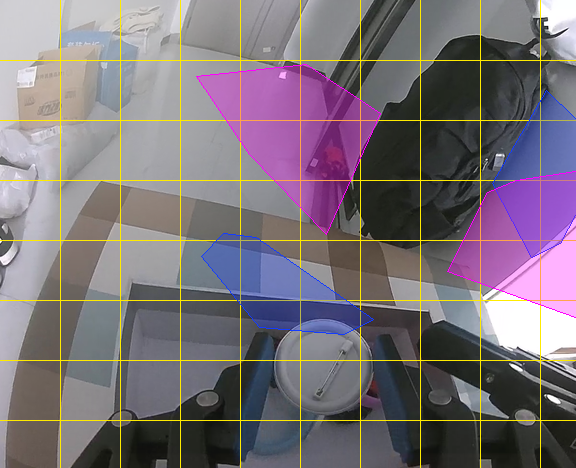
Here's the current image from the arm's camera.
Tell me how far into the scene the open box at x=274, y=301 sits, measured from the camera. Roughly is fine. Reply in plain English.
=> Somewhere near 0.14 m.
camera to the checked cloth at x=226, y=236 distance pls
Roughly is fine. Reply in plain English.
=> 0.24 m.
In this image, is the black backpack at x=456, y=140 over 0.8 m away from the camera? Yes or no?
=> No
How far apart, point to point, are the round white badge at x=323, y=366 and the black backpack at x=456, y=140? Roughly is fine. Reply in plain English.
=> Approximately 0.40 m.
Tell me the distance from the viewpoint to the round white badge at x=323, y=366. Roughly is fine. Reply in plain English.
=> I'd estimate 0.11 m.
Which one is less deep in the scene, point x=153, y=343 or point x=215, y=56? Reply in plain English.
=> It looks like point x=153, y=343 is nearer.
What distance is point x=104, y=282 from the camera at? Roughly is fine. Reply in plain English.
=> I'd estimate 0.17 m.
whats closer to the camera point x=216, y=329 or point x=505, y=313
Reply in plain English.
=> Point x=216, y=329, by the look of it.
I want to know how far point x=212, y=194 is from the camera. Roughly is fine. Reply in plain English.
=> Roughly 0.89 m from the viewpoint.
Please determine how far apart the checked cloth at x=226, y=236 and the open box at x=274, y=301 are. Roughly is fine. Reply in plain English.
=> I get 0.11 m.
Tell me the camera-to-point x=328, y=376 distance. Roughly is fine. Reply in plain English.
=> Roughly 0.11 m.
